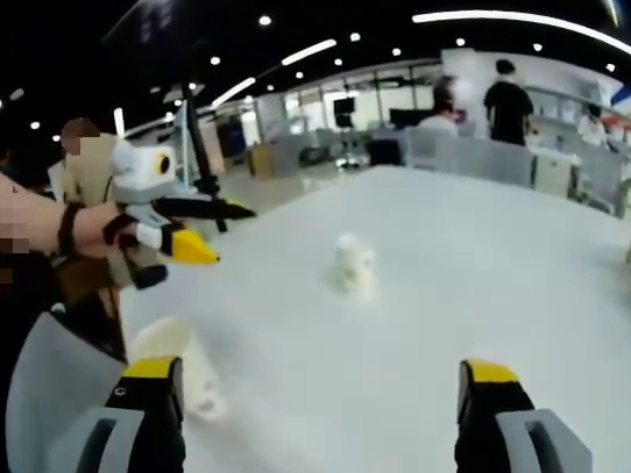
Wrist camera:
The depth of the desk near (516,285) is 30.4 centimetres.
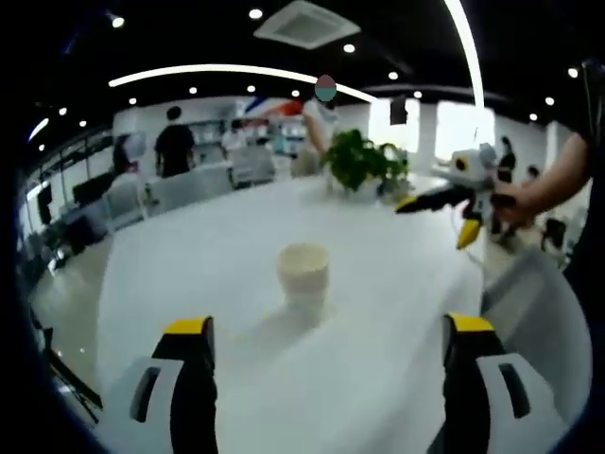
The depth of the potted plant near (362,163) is 78.8 centimetres.
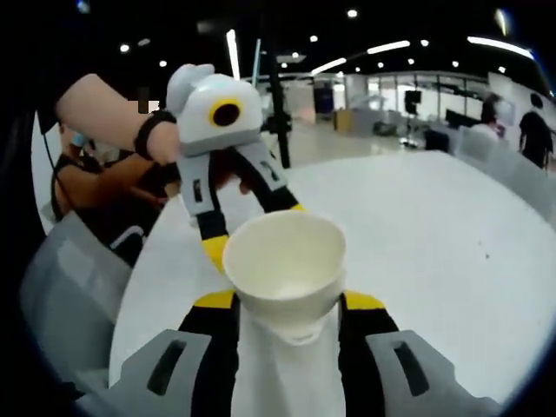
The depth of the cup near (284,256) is 13.8 centimetres.
